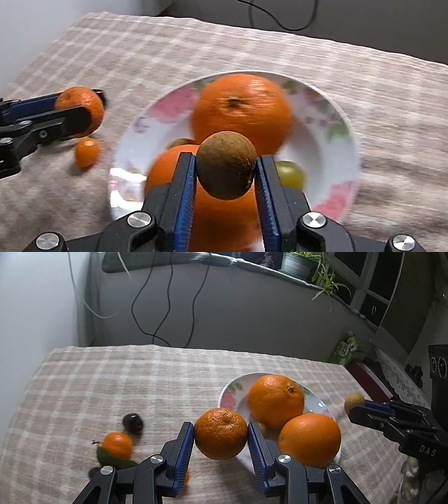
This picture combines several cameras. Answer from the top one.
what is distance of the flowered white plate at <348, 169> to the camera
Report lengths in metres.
Approximately 0.179 metres.
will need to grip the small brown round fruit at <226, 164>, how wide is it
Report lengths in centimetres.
Approximately 2.3 centimetres.
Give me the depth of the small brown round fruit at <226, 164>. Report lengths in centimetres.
Approximately 11.0 centimetres.
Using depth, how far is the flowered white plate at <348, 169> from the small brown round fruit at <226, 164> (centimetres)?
Approximately 10.9 centimetres.
